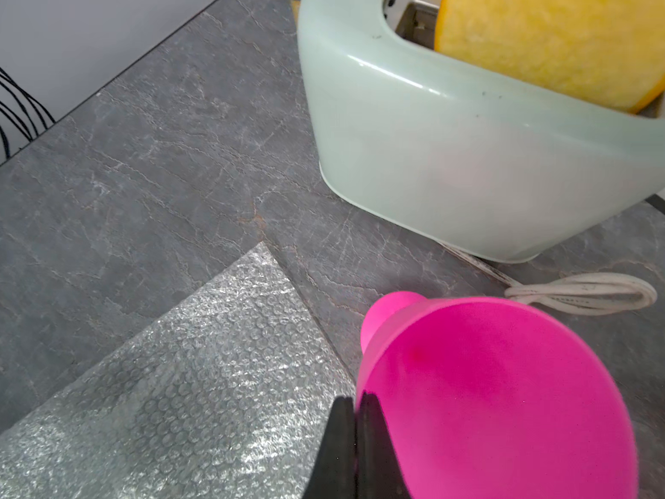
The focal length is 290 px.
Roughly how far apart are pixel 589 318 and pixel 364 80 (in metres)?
0.275

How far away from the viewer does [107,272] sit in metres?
0.308

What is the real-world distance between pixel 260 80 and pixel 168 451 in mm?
366

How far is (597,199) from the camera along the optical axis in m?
0.145

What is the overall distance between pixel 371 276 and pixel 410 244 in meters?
0.049

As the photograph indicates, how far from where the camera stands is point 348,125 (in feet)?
0.601

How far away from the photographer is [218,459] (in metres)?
0.252

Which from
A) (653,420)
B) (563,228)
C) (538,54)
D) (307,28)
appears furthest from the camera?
(653,420)

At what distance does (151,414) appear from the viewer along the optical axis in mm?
267

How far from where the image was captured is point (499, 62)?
13.8 cm

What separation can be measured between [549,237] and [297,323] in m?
0.216

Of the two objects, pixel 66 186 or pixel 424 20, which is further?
pixel 66 186

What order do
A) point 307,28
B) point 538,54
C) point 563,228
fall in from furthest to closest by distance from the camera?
point 563,228, point 307,28, point 538,54

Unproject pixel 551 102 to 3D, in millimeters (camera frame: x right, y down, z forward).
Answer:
(101, -63, 124)

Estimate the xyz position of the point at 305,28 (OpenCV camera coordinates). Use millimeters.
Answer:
(-14, -111, 155)

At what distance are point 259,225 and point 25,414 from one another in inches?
10.11

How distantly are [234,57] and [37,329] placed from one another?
341mm

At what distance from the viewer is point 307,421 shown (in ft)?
0.820

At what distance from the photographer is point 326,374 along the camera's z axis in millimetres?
258

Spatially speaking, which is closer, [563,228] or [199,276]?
[563,228]

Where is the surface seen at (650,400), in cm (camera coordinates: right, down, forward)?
(26.8, 11.8, 22.1)

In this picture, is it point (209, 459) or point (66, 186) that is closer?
point (209, 459)

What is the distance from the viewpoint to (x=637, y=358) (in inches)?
9.05
